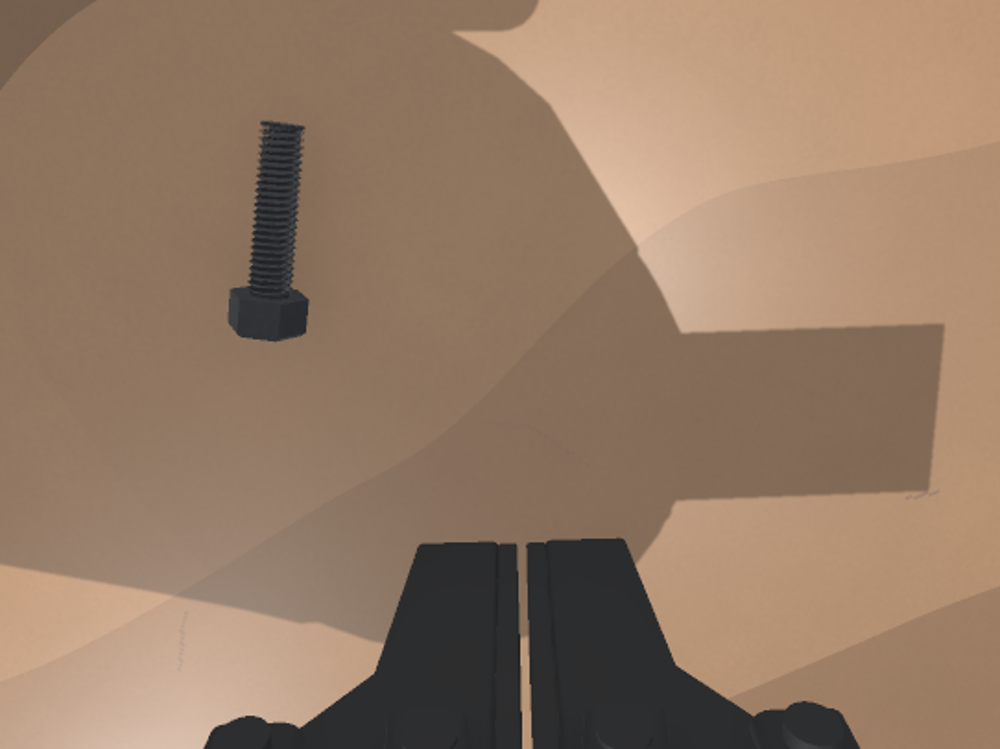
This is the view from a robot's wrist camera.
Question: how far ahead along the gripper direction is the bolt @ (273, 253)
Roughly is fine.
Answer: 2cm

Question: Aligning with the bolt @ (273, 253). Lateral correction? Vertical correction? Roughly is fine.
Answer: 3cm to the left; 4cm up

Question: Along the approach direction, how far is pixel (847, 45) past the fingertips? Roughly is fine.
Answer: 3cm

